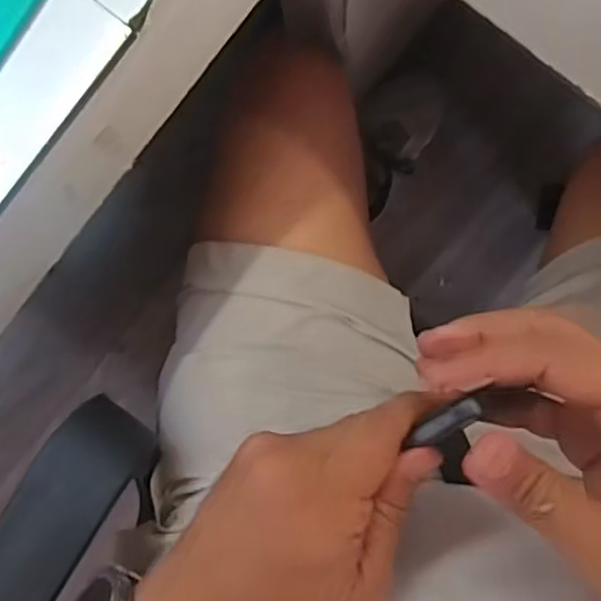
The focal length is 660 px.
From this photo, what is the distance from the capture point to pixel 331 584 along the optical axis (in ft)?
0.845

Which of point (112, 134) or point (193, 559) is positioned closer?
point (193, 559)

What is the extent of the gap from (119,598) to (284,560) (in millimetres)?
84

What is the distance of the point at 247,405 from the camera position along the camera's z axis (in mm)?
432

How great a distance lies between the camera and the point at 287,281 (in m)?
0.451

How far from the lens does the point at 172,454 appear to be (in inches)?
18.26

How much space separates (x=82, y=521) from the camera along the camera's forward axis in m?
0.390

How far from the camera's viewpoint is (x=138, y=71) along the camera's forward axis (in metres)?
0.294

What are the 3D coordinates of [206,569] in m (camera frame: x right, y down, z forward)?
(-0.040, 0.109, 0.278)

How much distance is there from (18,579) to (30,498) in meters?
0.048

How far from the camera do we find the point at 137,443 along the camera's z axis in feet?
1.403

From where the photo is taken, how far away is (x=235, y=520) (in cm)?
27.3

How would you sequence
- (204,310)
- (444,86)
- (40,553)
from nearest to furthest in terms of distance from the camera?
(40,553)
(204,310)
(444,86)

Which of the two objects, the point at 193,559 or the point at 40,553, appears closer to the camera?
the point at 193,559

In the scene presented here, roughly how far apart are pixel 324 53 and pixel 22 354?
79.6 centimetres

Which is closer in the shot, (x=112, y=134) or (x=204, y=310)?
(x=112, y=134)

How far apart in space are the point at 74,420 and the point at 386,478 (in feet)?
0.704

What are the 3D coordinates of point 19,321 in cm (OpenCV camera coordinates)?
(-46.3, 3.3, 106.2)

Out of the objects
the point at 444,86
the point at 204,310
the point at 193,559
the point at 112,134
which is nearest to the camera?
the point at 193,559

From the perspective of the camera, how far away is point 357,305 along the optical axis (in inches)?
18.57

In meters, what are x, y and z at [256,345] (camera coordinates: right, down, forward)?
(-0.031, 0.029, 0.441)

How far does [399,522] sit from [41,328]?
3.001 feet

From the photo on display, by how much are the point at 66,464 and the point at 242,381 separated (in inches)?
4.66
